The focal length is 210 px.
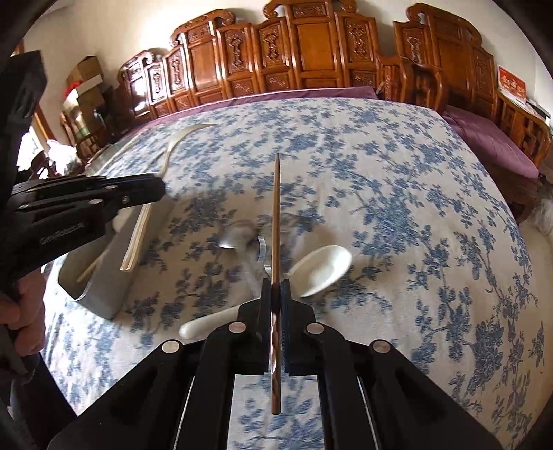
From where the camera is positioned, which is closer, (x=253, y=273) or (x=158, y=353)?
(x=158, y=353)

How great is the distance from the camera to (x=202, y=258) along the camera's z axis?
0.220m

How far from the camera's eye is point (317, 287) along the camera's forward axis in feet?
0.549

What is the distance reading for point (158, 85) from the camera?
1145 mm

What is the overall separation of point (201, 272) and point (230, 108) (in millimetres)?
555

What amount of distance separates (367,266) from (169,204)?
0.880ft

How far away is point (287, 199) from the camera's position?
0.833ft

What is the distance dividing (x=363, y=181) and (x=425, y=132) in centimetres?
25.4

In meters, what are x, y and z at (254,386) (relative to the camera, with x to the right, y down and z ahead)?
(-0.016, 0.117, 0.133)

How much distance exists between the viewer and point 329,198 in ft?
0.792

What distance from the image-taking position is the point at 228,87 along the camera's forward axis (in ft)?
3.539

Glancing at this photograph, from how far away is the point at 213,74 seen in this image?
1.037m

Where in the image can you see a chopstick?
[275, 215]

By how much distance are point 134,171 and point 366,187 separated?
1.650 feet

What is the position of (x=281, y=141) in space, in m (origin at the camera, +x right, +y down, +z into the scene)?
(0.010, -0.165, 0.354)

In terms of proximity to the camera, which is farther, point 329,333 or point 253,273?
point 253,273

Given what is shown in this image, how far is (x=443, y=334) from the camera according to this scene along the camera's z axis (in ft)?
0.401
